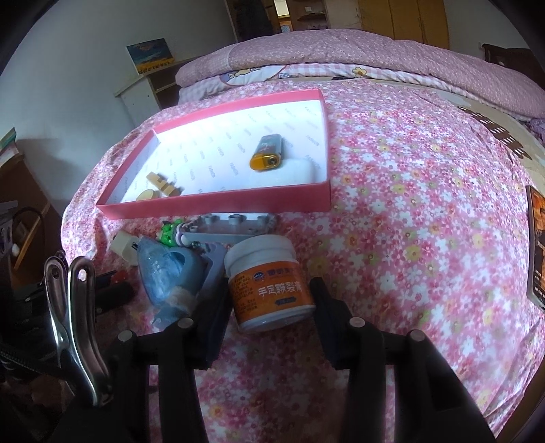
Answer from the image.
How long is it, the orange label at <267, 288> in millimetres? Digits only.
36

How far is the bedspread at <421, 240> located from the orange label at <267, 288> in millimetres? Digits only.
116

